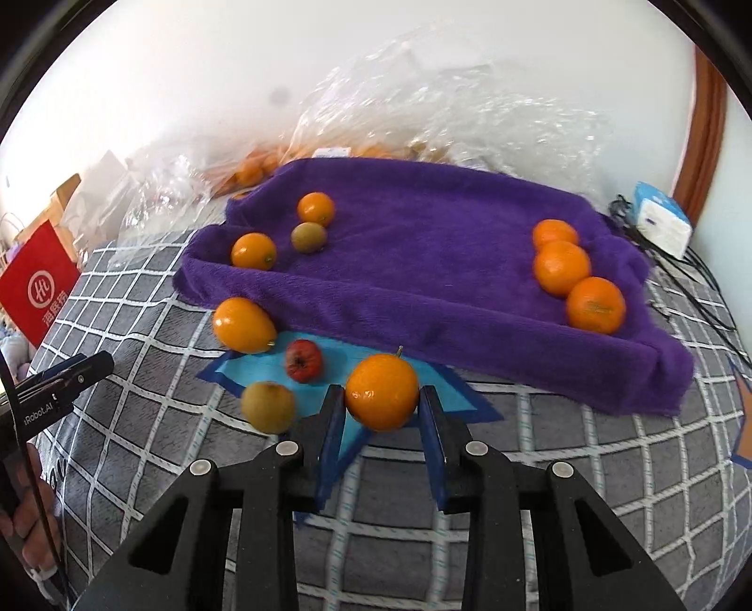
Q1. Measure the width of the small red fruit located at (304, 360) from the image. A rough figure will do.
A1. It measures about 2 cm.

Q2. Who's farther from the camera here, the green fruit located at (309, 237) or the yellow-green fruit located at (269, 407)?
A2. The green fruit is further.

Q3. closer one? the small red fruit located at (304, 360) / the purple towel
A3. The small red fruit is closest.

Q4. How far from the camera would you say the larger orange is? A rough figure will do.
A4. Around 15 cm.

